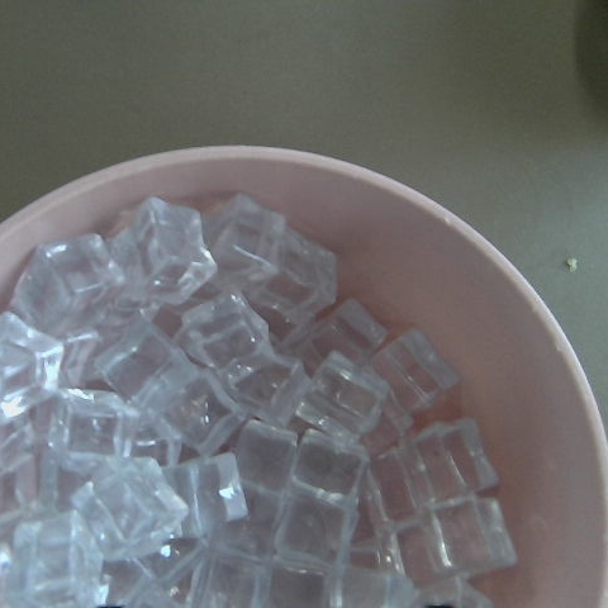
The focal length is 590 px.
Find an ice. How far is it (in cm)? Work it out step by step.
Location: (72, 278)
Opposite edges: (38, 328), (100, 235)
Size in pixels = sqrt((100 - 38)^2 + (328 - 235)^2) = 112 px
Real size: about 3.3 cm
Depth = focal length * real size / size in pixels = 590 * 3.3 / 112 = 17.4 cm
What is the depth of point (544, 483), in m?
0.17
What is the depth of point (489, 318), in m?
0.17
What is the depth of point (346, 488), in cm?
20.5
